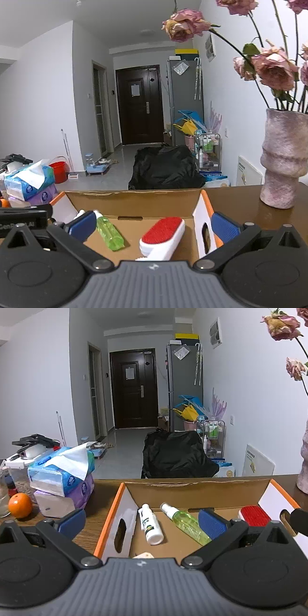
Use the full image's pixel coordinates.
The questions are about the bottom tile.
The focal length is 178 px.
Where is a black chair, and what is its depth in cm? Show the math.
Location: (176, 454)
Edge pixels: (142, 454), (205, 453)
Size in pixels = √((205 - 142)² + (454 - 453)²) = 63 px
Actual size ≈ 51.2 cm
Distance from the camera = focal length · actual size / size in pixels = 178 · 51.2 / 63 = 144.7 cm
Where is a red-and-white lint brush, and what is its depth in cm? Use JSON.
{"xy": [255, 515], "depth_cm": 26.3}
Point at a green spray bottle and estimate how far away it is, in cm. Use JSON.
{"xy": [187, 524], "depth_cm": 28.7}
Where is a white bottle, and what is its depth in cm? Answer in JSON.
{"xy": [150, 527], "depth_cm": 28.6}
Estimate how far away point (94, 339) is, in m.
2.925
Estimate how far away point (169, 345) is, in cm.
231.9
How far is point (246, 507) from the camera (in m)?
0.308
